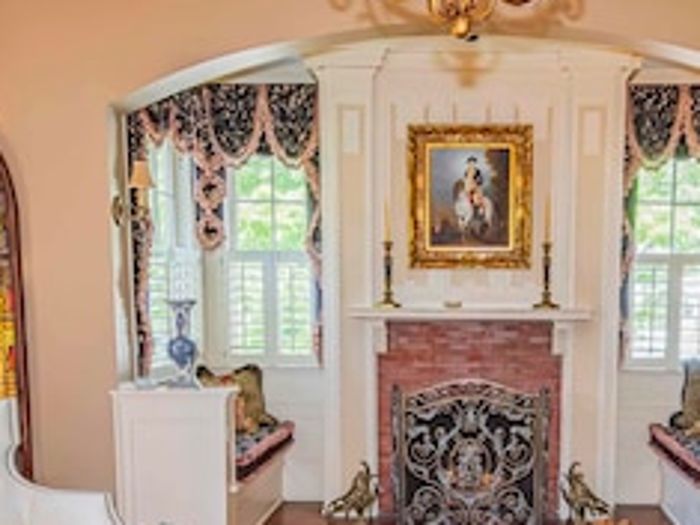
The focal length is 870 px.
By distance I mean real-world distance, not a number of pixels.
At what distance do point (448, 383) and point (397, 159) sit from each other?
1428mm

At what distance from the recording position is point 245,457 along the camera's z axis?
16.3ft

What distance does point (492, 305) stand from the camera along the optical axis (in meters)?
5.38

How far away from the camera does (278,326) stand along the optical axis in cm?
614

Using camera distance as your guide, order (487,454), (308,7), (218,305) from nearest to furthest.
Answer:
1. (308,7)
2. (487,454)
3. (218,305)

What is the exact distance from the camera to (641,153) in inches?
215

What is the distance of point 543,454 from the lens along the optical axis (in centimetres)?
506

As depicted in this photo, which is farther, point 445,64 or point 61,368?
point 445,64

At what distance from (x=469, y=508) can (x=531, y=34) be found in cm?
269

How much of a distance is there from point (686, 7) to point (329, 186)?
2390mm

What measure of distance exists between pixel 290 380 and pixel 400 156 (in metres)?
1.71

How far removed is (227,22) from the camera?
4.35 m

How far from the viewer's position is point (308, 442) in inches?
237

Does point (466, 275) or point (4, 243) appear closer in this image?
point (4, 243)

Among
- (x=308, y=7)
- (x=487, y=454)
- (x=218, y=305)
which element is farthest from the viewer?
(x=218, y=305)

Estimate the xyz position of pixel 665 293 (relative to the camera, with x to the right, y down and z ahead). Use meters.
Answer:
(2.14, 0.21, 5.68)

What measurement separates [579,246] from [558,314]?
48 cm

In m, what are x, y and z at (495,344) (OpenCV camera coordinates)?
(0.95, 0.53, 5.47)

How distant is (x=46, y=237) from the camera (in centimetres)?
446

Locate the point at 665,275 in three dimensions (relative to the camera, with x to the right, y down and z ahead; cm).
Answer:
(214, 9, 569)

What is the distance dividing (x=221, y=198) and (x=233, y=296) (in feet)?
2.36

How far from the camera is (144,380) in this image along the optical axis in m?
4.54

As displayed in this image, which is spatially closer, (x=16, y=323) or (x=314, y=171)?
(x=16, y=323)
